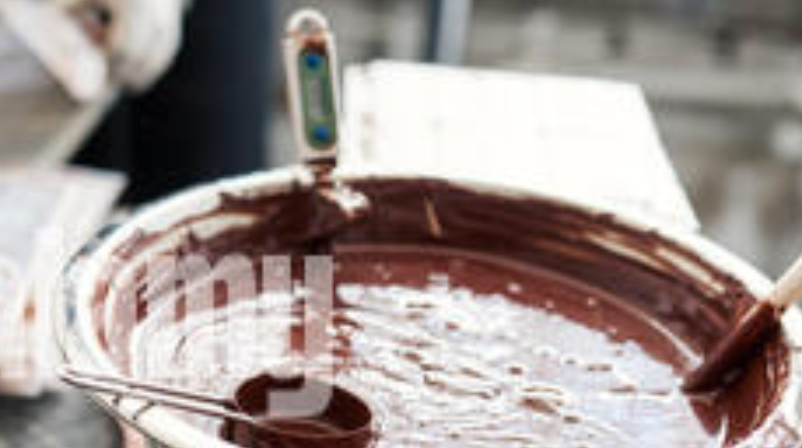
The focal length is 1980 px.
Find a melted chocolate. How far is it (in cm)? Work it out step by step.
Position in the image: (478, 341)
Opposite edges: (127, 264), (779, 397)
Size in pixels = sqrt((779 - 127)^2 + (397 - 264)^2) = 665 px
Real size: about 32.4 cm
Distance from the camera = focal length * real size / size in pixels = 1980 * 32.4 / 665 = 96.5 cm
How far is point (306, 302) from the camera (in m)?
1.00
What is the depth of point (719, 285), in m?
0.95
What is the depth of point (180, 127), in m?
1.72
